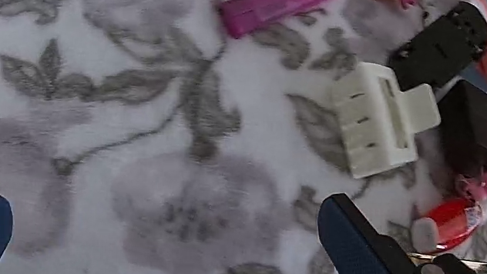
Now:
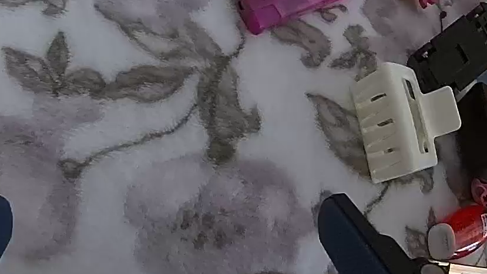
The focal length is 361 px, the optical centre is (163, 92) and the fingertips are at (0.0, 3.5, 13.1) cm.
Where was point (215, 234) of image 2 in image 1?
[199, 227]
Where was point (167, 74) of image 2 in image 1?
[151, 78]
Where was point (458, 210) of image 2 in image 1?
[441, 204]
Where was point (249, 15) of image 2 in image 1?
[230, 21]
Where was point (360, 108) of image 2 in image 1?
[338, 106]
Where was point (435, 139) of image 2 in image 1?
[415, 135]
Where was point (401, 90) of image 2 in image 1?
[378, 88]
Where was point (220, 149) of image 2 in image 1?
[203, 146]
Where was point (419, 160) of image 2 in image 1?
[396, 155]
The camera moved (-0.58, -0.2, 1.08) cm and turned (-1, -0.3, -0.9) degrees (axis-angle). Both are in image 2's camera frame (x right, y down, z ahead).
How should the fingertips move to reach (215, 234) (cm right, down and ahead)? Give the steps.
Same point in image 1: (199, 227)
Lens distortion: too large to triangulate
Depth by eye ≈ 13.7 cm
Right of the camera ≈ 2.1 cm
Down from the camera ≈ 5.7 cm
Offset = (right, down, depth) - fingertips = (2.1, 5.7, 13.7) - (0.0, 3.5, 13.1) = (2.1, 2.2, 0.6) cm
Between the fingers? no
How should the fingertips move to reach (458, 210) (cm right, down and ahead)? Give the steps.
Same point in image 1: (441, 204)
Lens distortion: too large to triangulate
Depth by eye ≈ 14.4 cm
Right of the camera ≈ 16.6 cm
Down from the camera ≈ 6.6 cm
Offset = (right, down, depth) - fingertips = (16.6, 6.6, 14.4) - (0.0, 3.5, 13.1) = (16.6, 3.1, 1.3) cm
Between the fingers? no
